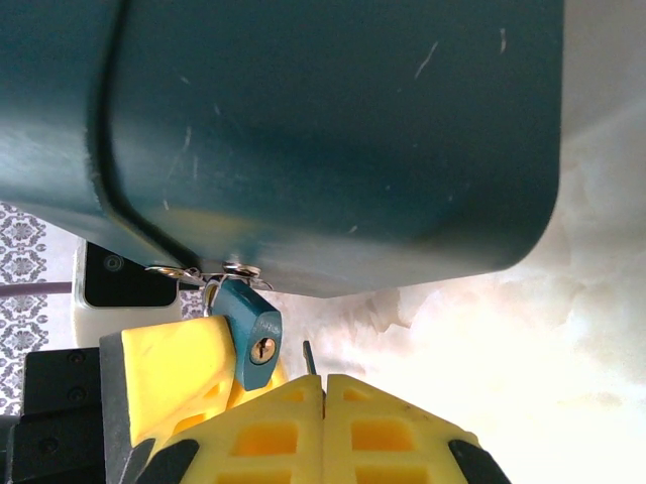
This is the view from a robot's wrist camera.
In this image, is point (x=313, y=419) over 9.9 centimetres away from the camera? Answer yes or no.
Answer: No
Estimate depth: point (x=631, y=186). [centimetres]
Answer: 9.7 centimetres
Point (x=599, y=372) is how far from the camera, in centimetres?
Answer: 10.8 centimetres
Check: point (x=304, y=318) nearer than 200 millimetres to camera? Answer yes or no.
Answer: No
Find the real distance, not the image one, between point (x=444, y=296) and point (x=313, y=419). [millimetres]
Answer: 112 millimetres
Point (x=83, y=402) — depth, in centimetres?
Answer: 15.1 centimetres
